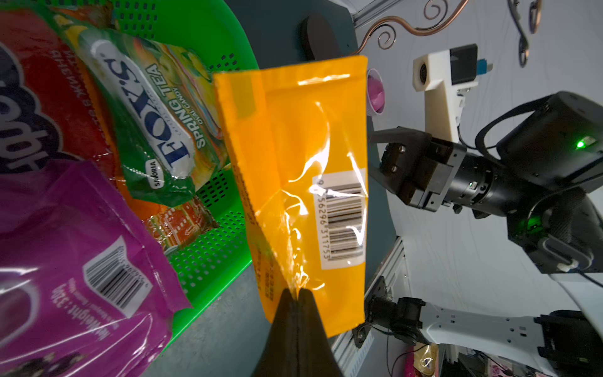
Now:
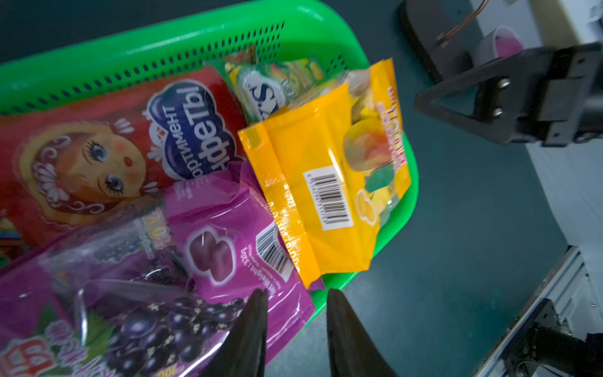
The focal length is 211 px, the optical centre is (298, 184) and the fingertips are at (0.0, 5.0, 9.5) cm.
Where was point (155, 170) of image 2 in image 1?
out of view
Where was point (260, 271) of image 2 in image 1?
[85, 312]
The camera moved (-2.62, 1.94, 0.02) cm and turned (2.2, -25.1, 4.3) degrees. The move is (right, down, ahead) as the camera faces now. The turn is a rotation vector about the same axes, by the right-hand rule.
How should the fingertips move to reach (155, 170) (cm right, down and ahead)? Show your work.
Match in image 1: out of view, so can't triangulate
Depth by eye ≈ 15.8 cm
Right of the camera = (x − centre x) × depth ÷ focal length = (155 − 298) × 15.8 ÷ 211 = -10.7 cm
Down from the camera = (y − centre y) × depth ÷ focal length = (170 − 184) × 15.8 ÷ 211 = -1.0 cm
From the fingertips = (right, down, depth) − fingertips = (-10.7, -1.0, 15.8) − (0.0, 5.0, 9.5) = (-10.7, -6.0, 6.3) cm
Would closing now pinch that exact spot? no
